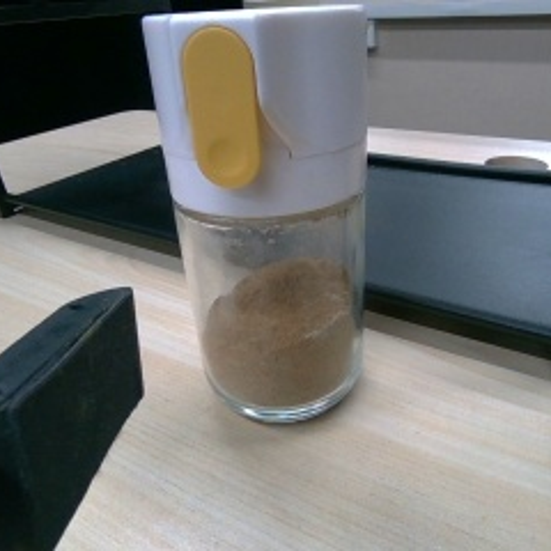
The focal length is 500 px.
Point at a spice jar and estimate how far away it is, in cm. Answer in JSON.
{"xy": [258, 70], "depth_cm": 13.2}
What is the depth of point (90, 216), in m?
0.370
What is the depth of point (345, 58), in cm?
14.3
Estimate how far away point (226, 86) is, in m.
0.130
